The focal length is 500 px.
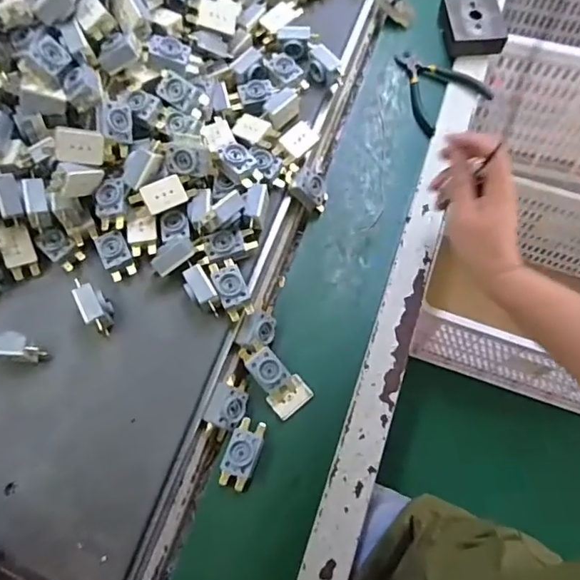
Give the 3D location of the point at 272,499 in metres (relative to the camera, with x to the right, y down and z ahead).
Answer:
(-0.015, 0.183, 0.434)

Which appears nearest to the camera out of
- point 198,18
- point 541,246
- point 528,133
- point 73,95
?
point 73,95

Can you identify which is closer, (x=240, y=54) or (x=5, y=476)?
(x=5, y=476)

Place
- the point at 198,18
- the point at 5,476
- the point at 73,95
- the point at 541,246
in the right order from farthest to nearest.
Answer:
the point at 541,246 → the point at 198,18 → the point at 73,95 → the point at 5,476

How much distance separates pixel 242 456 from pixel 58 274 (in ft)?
0.827

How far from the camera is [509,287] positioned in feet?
1.446

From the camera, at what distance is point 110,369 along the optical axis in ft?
1.487

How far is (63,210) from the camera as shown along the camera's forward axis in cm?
46.5

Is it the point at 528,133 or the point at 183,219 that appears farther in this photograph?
the point at 528,133

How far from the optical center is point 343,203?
54.9cm

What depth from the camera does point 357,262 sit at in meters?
0.519

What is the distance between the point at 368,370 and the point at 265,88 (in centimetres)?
31.9

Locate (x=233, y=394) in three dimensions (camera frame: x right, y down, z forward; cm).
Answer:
(-5.1, 9.5, 45.4)

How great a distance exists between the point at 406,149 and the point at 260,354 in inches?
11.52

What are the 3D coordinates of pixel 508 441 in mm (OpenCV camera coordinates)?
(493, 343, 1106)

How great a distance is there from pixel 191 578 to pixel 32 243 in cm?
33.5

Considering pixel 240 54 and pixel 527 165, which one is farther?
pixel 527 165

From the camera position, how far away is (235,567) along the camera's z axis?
1.374 ft

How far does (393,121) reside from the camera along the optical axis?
1.923 feet

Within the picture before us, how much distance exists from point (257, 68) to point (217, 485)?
1.417 ft

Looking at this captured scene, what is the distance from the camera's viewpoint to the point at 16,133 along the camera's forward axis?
0.476 metres

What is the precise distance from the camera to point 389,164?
563 millimetres

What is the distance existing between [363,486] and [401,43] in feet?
1.708
